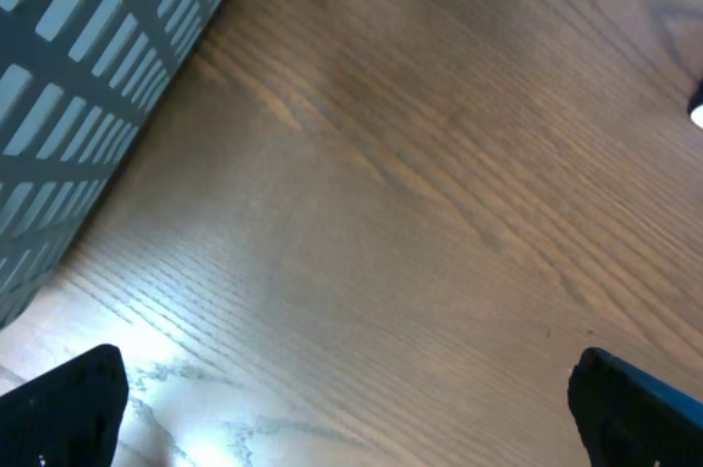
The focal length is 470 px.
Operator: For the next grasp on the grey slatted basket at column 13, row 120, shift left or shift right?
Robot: Left.
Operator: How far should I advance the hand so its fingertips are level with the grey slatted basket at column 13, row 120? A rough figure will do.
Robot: Approximately 7 cm.
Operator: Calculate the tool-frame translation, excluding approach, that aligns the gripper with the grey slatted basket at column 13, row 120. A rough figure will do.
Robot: 10 cm to the left / 3 cm up.
